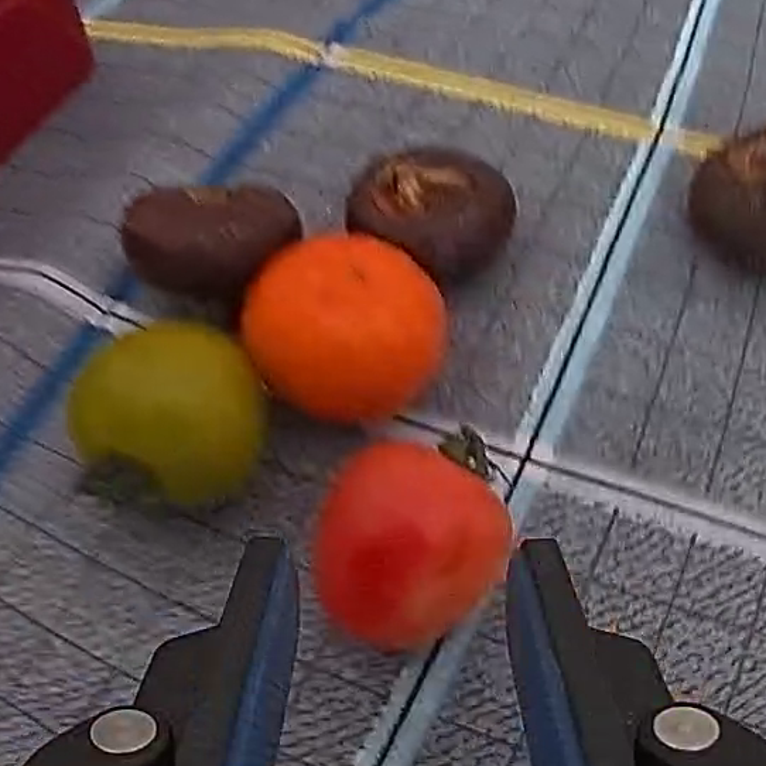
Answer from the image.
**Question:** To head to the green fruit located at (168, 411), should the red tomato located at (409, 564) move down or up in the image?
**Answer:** Up.

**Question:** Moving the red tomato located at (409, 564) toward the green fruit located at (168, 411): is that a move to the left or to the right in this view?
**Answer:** Left.

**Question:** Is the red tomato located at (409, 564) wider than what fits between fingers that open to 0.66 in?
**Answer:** Yes.

